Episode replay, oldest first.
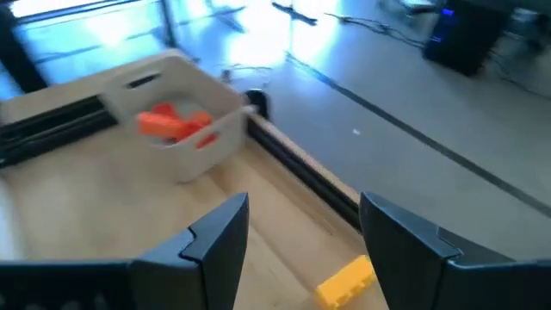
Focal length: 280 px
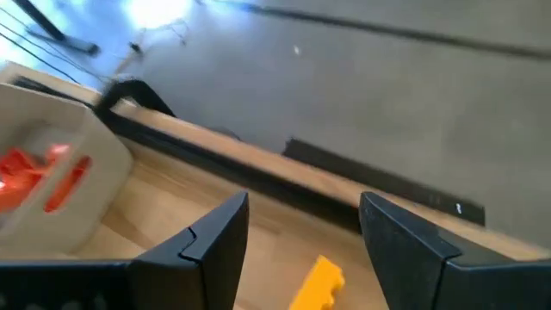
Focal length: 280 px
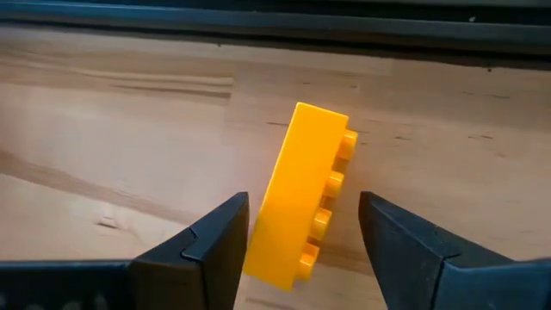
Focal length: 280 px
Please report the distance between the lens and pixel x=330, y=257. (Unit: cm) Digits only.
12
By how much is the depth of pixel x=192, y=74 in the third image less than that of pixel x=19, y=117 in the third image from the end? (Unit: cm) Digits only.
31
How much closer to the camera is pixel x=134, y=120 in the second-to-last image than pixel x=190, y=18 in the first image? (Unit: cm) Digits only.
264
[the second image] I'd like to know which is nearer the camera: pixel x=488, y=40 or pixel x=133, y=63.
pixel x=488, y=40
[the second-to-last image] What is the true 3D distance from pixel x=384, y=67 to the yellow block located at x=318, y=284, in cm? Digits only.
149
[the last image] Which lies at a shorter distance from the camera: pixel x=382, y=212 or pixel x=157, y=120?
pixel x=382, y=212
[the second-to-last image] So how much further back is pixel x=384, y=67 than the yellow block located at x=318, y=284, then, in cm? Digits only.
127
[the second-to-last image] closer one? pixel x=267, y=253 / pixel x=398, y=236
pixel x=398, y=236
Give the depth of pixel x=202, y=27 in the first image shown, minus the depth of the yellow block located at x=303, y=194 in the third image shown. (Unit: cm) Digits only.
273
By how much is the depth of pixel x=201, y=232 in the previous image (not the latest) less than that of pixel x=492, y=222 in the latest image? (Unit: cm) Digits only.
4
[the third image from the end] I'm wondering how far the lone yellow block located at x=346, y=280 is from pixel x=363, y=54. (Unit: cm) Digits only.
255
